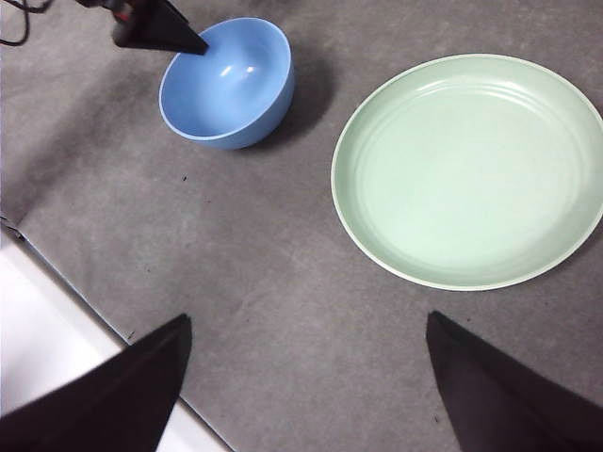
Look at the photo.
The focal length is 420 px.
Is the white floor strip located at [57, 358] offset to the left relative to the end effector? Yes or no? -> Yes.
right or left: which way should the blue bowl located at [226, 79] be moved, in this photo, to come into line with the gripper? -> Right.
Should the gripper go down or up in the frame to widen its gap from the blue bowl located at [226, 79]? -> Down.
